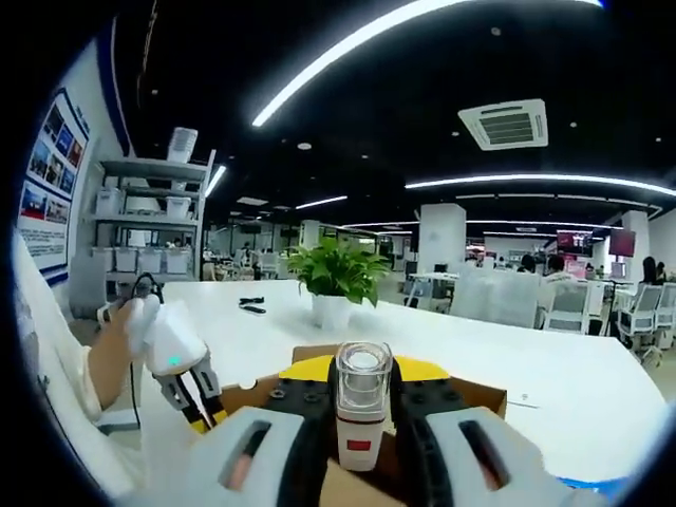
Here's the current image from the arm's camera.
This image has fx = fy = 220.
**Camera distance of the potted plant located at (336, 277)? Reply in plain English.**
0.74 m from the camera.

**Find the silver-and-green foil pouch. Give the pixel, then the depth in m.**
I'd need a view that shows the silver-and-green foil pouch, and this one doesn't.

